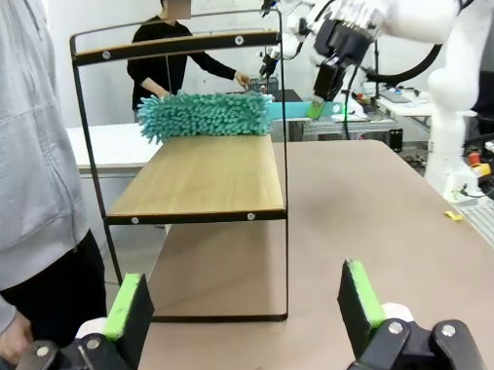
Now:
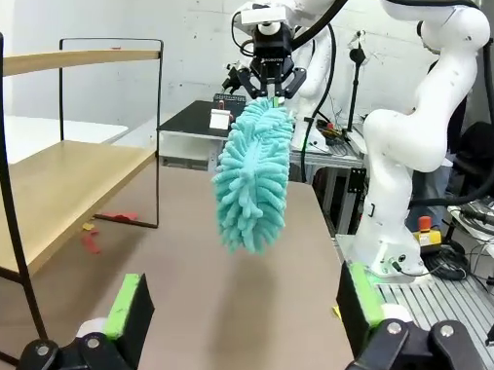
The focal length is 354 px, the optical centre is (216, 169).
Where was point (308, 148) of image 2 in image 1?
[349, 117]
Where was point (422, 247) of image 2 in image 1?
[477, 178]
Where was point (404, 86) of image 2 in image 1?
[414, 50]
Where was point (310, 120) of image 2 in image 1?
[346, 92]
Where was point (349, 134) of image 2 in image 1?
[378, 101]
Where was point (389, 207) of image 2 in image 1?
[450, 146]
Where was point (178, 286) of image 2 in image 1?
[333, 219]
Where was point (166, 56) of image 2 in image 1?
hidden
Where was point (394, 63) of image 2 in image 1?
hidden
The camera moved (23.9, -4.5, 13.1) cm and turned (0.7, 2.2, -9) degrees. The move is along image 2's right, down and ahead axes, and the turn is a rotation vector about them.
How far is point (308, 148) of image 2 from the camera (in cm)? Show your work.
Match in image 1: (349, 117)
Lens distortion: too large to triangulate
Depth by eye ≈ 191.6 cm
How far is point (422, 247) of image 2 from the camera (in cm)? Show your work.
Match in image 1: (477, 178)
Lens distortion: too large to triangulate
Depth by eye ≈ 85.1 cm
